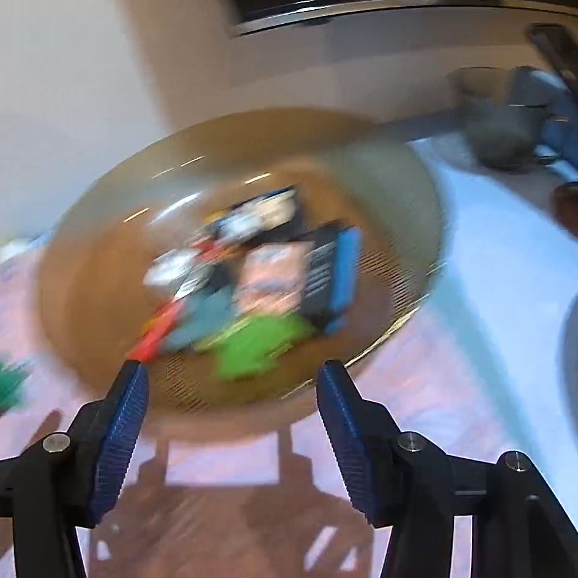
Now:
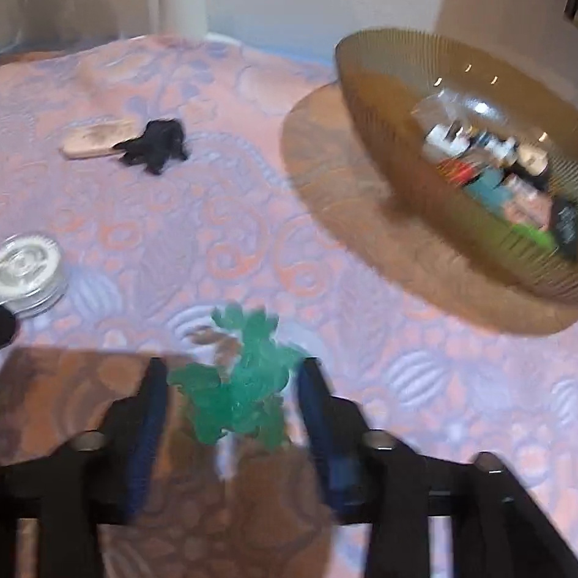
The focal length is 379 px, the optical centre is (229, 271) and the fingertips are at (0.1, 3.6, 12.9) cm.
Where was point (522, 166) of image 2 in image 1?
[265, 228]
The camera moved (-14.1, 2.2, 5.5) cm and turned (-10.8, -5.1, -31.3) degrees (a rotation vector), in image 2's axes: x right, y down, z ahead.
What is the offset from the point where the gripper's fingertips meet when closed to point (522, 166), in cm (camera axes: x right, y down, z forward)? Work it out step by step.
Match in image 1: (265, 228)
Lens distortion: too large to triangulate
Depth ≈ 20.5 cm
Right of the camera ≈ 21.2 cm
Down from the camera ≈ -7.6 cm
Offset = (right, down, depth) - fingertips = (21.2, -7.6, 20.5) - (0.1, 3.6, 12.9) = (21.1, -11.2, 7.6) cm
Is that point where the fingertips would close? no
